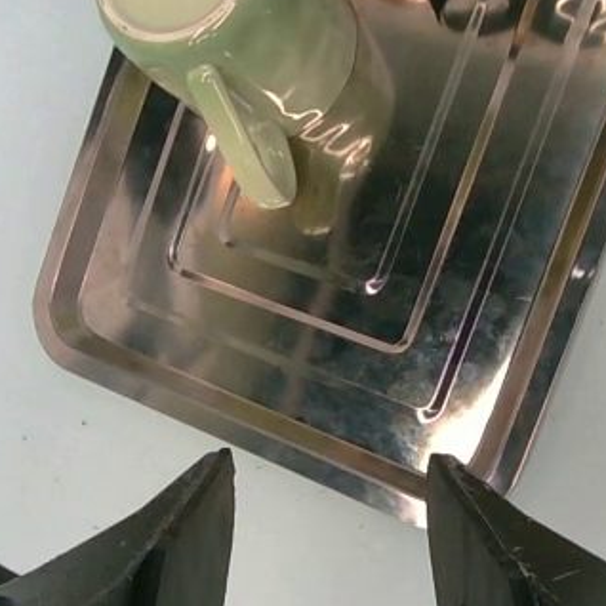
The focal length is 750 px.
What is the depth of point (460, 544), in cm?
10.9
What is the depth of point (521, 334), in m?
0.31
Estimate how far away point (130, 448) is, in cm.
37.5
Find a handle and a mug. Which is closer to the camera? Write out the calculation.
Handle: at (256, 149), depth ≈ 29.9 cm
Mug: at (231, 12), depth ≈ 26.4 cm
Compare the depths: 26.4 < 29.9
Closer: mug
